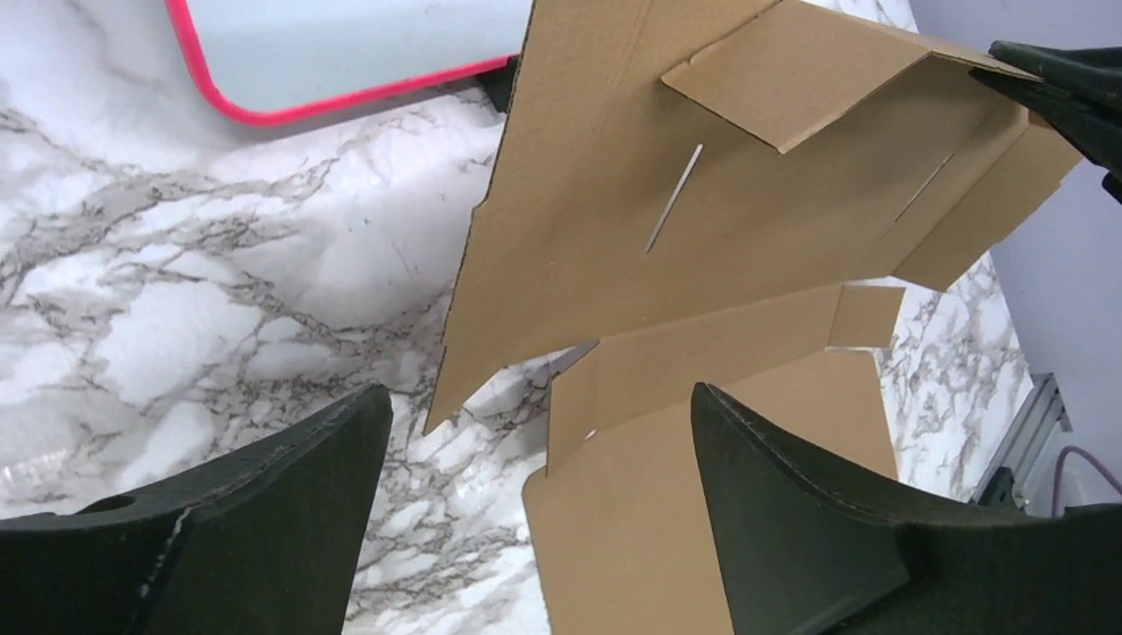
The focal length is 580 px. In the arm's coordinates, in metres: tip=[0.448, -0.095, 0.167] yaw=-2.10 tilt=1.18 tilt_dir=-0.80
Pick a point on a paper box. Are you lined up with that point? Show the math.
Paper box: at (871, 168)
Where the gripper would land if lowered vertically: (375, 422)
Error right in the image ≈ 0.245 m
Error up in the image ≈ 0.149 m
Image right, in the arm's axes = (cos(yaw), sin(yaw)) = (cos(-2.10), sin(-2.10)) = (-0.505, -0.863)
Image up, in the arm's axes = (-sin(yaw), cos(yaw)) = (0.863, -0.505)
Move = error right * image right + error up * image up = 0.245 * (-0.505, -0.863) + 0.149 * (0.863, -0.505) = (0.005, -0.287) m
New position = tip + move = (0.448, -0.095) + (0.005, -0.287) = (0.453, -0.382) m
Distance to move = sqrt(0.005^2 + (-0.287)^2) = 0.287 m
Lined up (within 0.02 m)? 0.287 >= 0.02, so no
